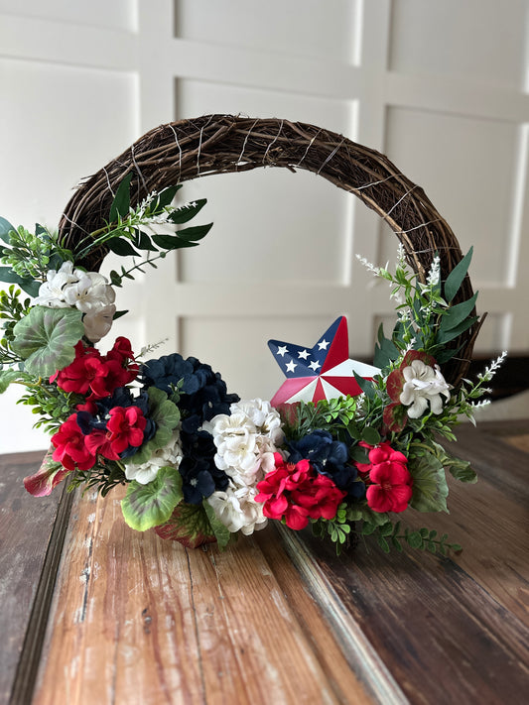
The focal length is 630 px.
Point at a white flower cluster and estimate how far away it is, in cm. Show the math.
Pixel: (244, 461)
Edge pixels: (236, 530), (251, 400)
Size in the image = √((251 − 236)² + (530 − 400)²) = 131 px
Actual size ≈ 13.6 cm
Depth = focal length × actual size / size in the image = 630 × 13.6 / 131 = 65.4 cm
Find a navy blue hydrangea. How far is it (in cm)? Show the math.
Pixel: (194, 416)
Edge pixels: (178, 353), (207, 496)
Size in the image = √((207 − 178)² + (496 − 353)²) = 146 px
Actual size ≈ 15.6 cm
Depth = focal length × actual size / size in the image = 630 × 15.6 / 146 = 67.3 cm
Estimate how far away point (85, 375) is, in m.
0.642
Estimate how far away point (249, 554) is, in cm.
67.4
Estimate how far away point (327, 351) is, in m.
0.746
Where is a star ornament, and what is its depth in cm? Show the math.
Pixel: (319, 368)
Edge pixels: (272, 398), (377, 367)
Size in the image = √((377 − 272)² + (398 − 367)²) = 109 px
Actual size ≈ 12.9 cm
Depth = focal length × actual size / size in the image = 630 × 12.9 / 109 = 74.6 cm
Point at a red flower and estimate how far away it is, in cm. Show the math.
Pixel: (298, 494)
Edge pixels: (257, 485), (339, 503)
Size in the image = √((339 − 257)² + (503 − 485)²) = 84 px
Actual size ≈ 8.3 cm
Depth = focal length × actual size / size in the image = 630 × 8.3 / 84 = 62.2 cm
